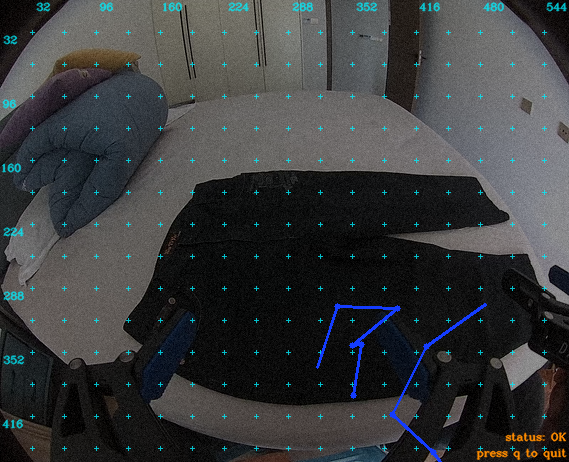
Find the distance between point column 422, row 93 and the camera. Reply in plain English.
Somewhere near 1.86 m.
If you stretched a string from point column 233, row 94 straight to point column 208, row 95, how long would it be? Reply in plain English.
My estimate is 0.40 m.
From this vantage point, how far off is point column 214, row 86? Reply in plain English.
I'd estimate 2.44 m.
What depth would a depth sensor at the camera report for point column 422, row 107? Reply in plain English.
It's 1.97 m away.
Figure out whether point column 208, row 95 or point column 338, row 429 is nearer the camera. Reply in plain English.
Point column 338, row 429 is closest.
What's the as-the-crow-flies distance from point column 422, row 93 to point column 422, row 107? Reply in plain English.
Around 0.19 m, point to point.
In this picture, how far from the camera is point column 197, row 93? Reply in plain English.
It's 2.53 m away.
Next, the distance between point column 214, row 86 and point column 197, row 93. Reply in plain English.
My estimate is 0.30 m.
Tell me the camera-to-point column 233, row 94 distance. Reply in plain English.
Around 2.55 m.
